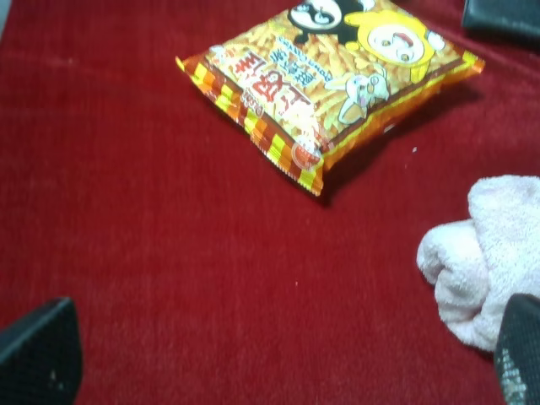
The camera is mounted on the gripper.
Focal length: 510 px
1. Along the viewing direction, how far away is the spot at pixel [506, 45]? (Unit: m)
Looks like 0.489m.
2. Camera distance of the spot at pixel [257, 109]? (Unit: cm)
39.8cm, roughly.
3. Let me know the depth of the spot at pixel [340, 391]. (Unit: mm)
338mm or so.
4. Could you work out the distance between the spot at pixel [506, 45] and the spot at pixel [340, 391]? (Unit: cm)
I get 35.8cm.
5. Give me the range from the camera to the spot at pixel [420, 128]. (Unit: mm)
440mm, roughly.
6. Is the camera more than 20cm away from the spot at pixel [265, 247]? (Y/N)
Y
